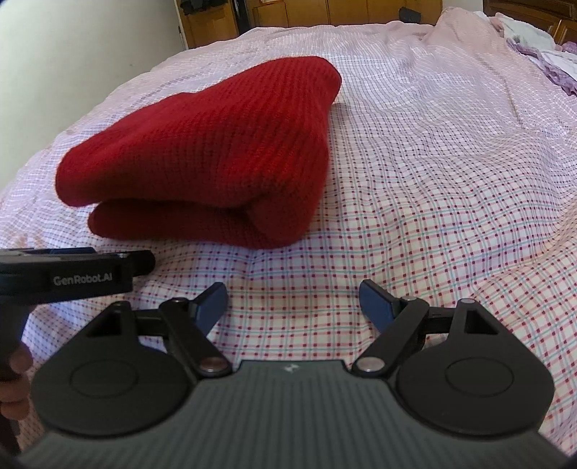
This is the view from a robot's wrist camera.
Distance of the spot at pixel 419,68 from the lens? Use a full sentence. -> The z-distance from the camera to the spot at pixel 419,68 is 0.404 m.
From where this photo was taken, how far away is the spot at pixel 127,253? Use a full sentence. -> The image puts the spot at pixel 127,253 at a depth of 0.133 m.
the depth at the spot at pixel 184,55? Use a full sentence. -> The distance between the lens and the spot at pixel 184,55 is 1.089 m.
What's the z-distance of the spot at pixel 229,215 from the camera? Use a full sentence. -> In camera coordinates, the spot at pixel 229,215 has a depth of 0.143 m.
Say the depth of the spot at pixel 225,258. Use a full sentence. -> From where the picture was taken, the spot at pixel 225,258 is about 0.152 m away.
